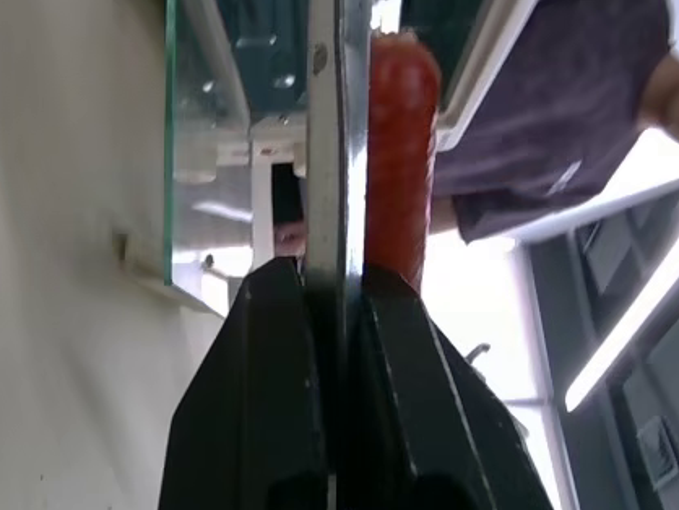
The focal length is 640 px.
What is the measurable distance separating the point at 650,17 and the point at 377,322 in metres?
1.017

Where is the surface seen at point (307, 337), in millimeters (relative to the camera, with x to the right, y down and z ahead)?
(-4, 9, 70)

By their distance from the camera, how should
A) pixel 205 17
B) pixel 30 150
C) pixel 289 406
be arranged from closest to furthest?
pixel 289 406, pixel 30 150, pixel 205 17

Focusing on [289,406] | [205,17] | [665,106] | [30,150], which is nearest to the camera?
[289,406]

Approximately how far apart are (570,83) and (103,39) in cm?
85.0

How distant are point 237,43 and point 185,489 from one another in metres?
0.320

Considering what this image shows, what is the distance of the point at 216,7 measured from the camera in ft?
0.997

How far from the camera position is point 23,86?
159 millimetres

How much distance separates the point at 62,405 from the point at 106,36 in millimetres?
125

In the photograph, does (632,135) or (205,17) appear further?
(632,135)

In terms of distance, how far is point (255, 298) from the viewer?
2.94 inches

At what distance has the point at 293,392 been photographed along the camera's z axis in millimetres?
63

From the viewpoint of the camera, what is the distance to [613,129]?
0.982 meters

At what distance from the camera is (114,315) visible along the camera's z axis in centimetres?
21.2

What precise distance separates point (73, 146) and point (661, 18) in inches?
38.02

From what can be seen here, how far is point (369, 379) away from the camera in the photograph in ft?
0.225

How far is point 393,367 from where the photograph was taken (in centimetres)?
6.7

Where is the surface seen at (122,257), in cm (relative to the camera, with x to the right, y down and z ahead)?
(-7.6, 0.1, 21.8)

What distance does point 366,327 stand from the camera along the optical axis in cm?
7.4

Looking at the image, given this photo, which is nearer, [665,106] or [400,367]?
[400,367]

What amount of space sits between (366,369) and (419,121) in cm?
4.6

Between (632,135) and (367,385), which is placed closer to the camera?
(367,385)

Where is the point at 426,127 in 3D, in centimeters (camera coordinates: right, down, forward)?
(1.3, -2.0, 10.2)
